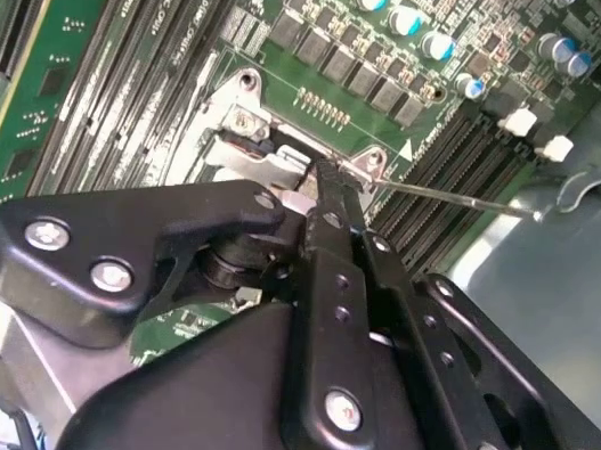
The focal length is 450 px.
In this picture, how far from the camera is pixel column 552, row 238? In centimetres, please. No need to be exact. Say it as you would aloud.
seventeen centimetres
I need the actual distance from pixel column 271, row 243 to pixel column 552, row 238, not the on-screen one. In centimetres, please. No need to be exact. Say it as you would aloud.
twelve centimetres
For pixel column 7, row 284 and pixel column 176, row 329, whose distance to the camera is larger?
pixel column 176, row 329
Pixel column 567, row 387 is how far from the camera? In centimetres, please. No need to be exact. Say it as you would aloud.
fourteen centimetres
How far away from the viewer does pixel column 38, row 2 sit? In centimetres, please. No need to be exact. Say it as you would aloud.
thirteen centimetres
Estimate the distance from the camera to pixel column 271, row 243. In centimetres, please. No need to be exact. Say it as you would aloud.
eleven centimetres
Please tell me the depth of pixel column 233, row 277 as seen from the camera. In centimetres, please. No need to be exact. Say it as you would aloud.
eleven centimetres
